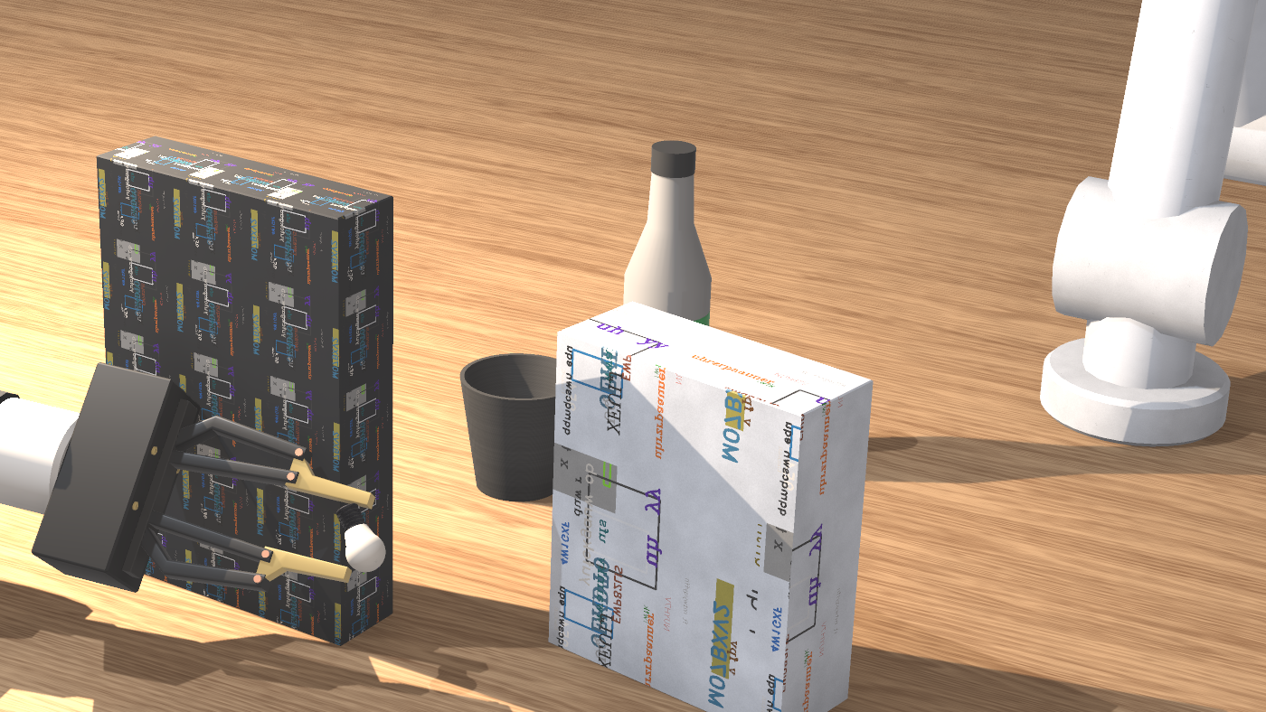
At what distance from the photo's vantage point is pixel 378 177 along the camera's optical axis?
233.5 centimetres

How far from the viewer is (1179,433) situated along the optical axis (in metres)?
1.83

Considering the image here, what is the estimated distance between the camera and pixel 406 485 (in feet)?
5.65

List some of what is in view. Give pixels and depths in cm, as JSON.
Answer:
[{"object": "box", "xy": [706, 511], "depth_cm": 141.0}]

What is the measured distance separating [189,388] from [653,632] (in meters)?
0.32

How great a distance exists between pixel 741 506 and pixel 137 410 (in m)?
0.36

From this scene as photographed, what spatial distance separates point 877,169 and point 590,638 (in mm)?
1014

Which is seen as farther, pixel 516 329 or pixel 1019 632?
pixel 516 329

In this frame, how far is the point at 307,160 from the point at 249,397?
916mm

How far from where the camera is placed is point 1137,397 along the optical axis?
182.5cm

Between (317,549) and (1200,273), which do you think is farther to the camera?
(1200,273)

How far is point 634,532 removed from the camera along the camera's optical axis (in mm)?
1451

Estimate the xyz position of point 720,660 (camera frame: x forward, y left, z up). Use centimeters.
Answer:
(143.5, -5.0, -17.4)

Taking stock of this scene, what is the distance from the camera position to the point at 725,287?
2101 millimetres

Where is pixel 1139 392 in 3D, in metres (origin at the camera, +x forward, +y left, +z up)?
(1.833, -0.370, -0.027)

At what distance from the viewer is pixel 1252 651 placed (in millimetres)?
1547

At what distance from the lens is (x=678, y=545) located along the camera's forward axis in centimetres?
143.1
